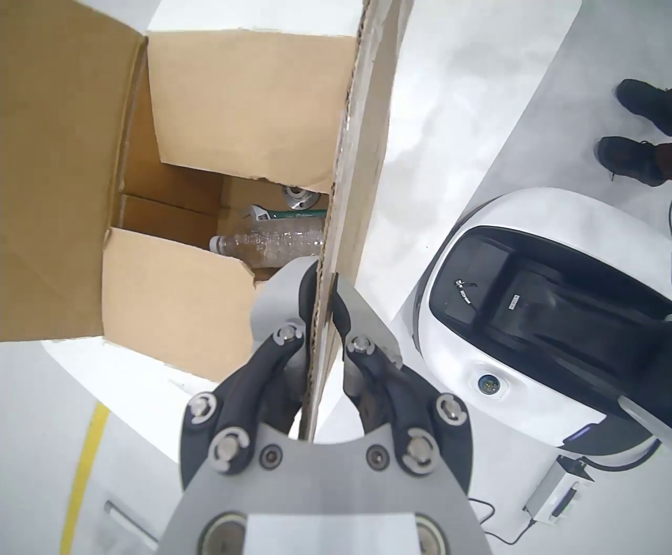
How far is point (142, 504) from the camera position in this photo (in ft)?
4.132

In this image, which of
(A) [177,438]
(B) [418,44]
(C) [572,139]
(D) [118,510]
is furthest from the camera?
(D) [118,510]

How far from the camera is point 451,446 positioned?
0.200 ft

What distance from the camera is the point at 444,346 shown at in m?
0.614

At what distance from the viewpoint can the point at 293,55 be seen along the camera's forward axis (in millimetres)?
202

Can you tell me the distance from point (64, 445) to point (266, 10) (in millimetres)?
2265

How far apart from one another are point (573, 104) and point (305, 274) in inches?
48.83

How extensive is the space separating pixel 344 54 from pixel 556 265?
67.5 cm

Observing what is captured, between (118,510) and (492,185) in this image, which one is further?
(118,510)

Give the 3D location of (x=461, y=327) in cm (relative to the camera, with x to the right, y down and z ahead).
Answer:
(35.1, 12.1, 64.2)

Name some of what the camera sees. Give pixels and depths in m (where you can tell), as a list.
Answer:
- metal flange [298,197]: 0.334 m
- wrench [283,215]
- clear bottle [272,239]

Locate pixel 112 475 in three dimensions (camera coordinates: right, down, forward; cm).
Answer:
(-119.7, 108.9, 127.9)

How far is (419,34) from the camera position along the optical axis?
315mm

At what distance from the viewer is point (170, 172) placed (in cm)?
27.8

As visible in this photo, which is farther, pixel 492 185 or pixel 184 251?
pixel 492 185

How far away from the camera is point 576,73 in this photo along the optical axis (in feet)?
2.506

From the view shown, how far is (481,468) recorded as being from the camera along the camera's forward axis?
34.82 inches

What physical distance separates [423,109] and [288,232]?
244 millimetres
